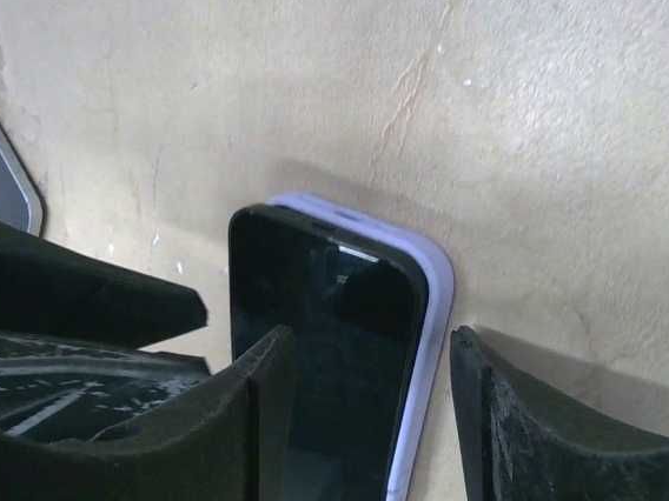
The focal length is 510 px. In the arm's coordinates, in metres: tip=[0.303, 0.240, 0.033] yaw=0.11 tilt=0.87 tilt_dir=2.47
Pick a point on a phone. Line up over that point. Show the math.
Phone: at (338, 275)
Spot straight below the gripper: (381, 331)
Error right in the image ≈ -0.013 m
Error up in the image ≈ 0.016 m
Image right, in the arm's axes = (cos(yaw), sin(yaw)) = (cos(0.11), sin(0.11)) = (0.994, 0.110)
Image up, in the arm's axes = (-sin(yaw), cos(yaw)) = (-0.110, 0.994)
Move = error right × image right + error up × image up = -0.013 × (0.994, 0.110) + 0.016 × (-0.110, 0.994) = (-0.015, 0.014) m
New position = tip + move = (0.303, 0.240) + (-0.015, 0.014) = (0.288, 0.254) m
Length of the move = √((-0.015)² + 0.014²) = 0.021 m
Lined up before moving (within 0.02 m)? 0.021 ≥ 0.02, so no
